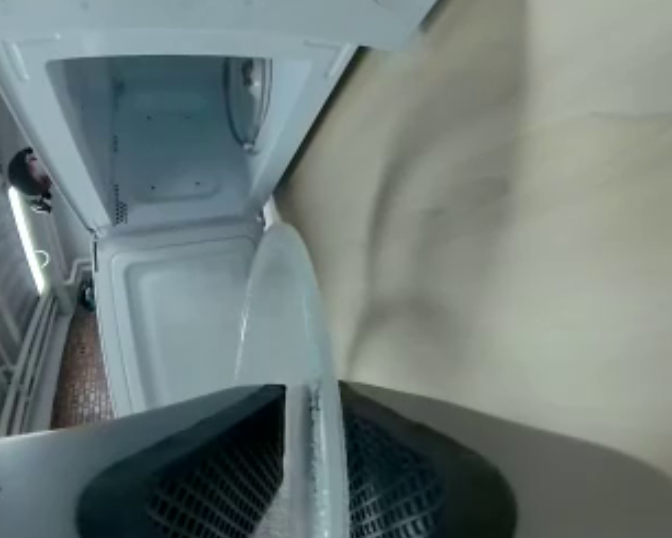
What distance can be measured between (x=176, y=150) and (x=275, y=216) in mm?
186

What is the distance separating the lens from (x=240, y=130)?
16.04 inches

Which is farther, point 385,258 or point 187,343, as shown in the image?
point 187,343

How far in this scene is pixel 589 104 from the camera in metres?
0.11

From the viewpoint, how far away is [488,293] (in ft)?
0.60

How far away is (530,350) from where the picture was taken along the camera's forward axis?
16.4 cm

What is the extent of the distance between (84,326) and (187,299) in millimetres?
4354

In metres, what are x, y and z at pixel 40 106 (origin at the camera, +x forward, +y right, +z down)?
(0.149, -0.190, -0.101)

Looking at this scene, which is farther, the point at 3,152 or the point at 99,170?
the point at 3,152

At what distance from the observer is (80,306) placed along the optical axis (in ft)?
12.08

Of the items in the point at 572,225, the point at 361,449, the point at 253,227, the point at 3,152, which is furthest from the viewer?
the point at 3,152

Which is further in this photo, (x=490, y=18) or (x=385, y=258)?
(x=385, y=258)

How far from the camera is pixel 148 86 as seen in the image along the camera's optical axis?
421mm

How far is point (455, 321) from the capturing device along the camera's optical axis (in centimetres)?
20.8

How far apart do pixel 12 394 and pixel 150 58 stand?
368.6 cm

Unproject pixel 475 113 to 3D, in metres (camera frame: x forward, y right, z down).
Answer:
(0.163, 0.078, -0.083)

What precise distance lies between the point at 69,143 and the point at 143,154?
0.24 m

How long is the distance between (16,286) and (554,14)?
15.100 ft

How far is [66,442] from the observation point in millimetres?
60

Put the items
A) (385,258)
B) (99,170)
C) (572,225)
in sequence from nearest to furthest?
1. (572,225)
2. (385,258)
3. (99,170)

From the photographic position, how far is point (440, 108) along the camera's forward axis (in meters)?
0.18

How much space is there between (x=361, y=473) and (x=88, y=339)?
4.54 metres

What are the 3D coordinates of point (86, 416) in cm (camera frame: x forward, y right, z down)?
(278.0, -250.7, 161.1)
